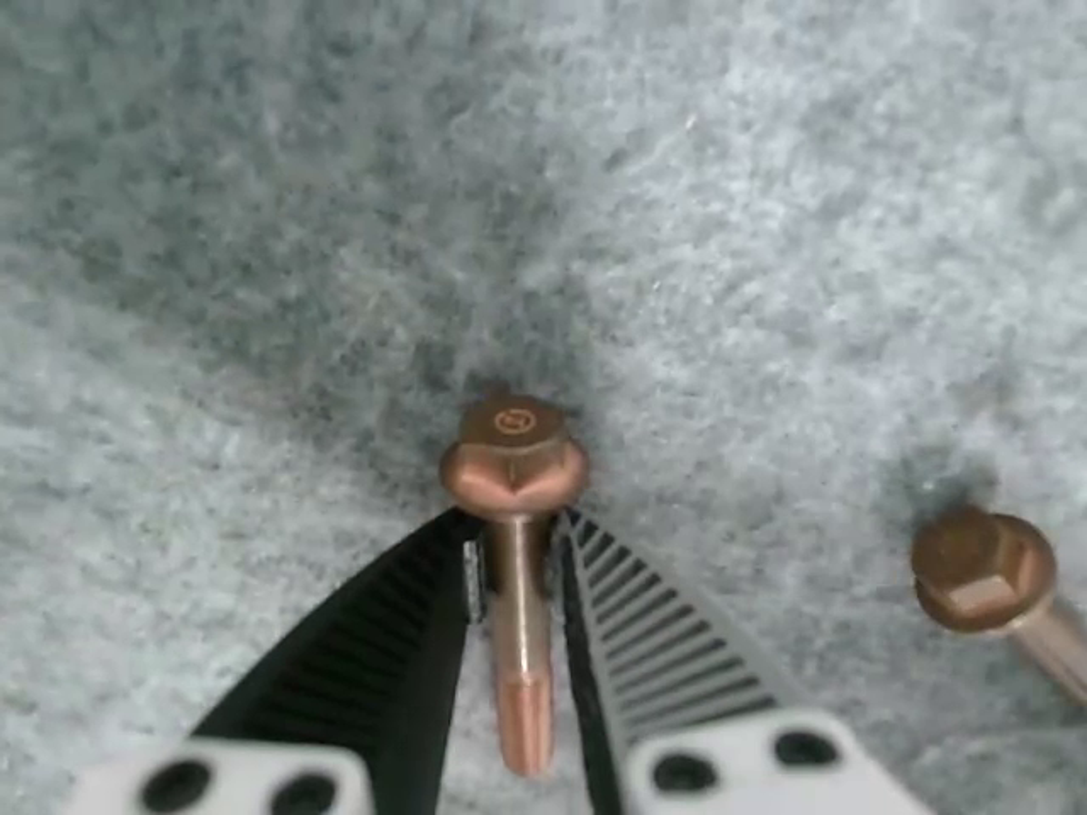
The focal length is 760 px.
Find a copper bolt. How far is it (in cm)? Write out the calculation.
Pixel: (982, 567)
Endpoints: (993, 634), (1046, 539)
Span in the image = √((1046 − 993)² + (634 − 539)²) = 109 px
Actual span ≈ 1.6 cm
Depth = focal length × actual span ÷ span in the image = 760 × 1.6 ÷ 109 = 11.2 cm
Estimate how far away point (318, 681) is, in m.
0.09
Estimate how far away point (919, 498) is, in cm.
12.1
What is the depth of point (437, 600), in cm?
10.4
